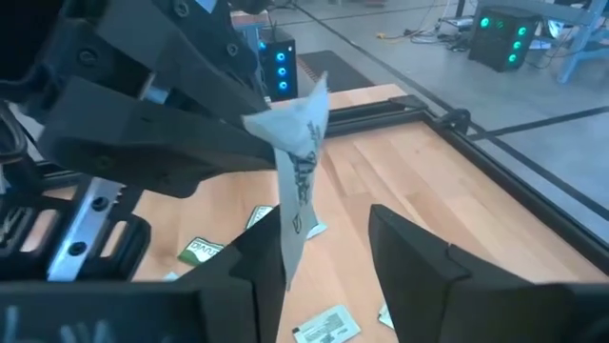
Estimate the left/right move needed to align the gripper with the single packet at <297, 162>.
0.5 in to the left

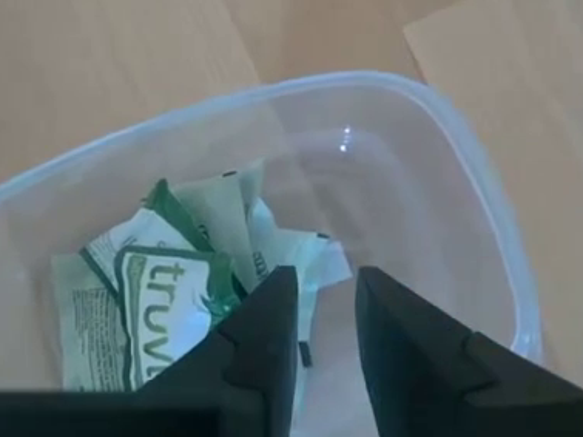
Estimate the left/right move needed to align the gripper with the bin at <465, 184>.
1.9 in to the right

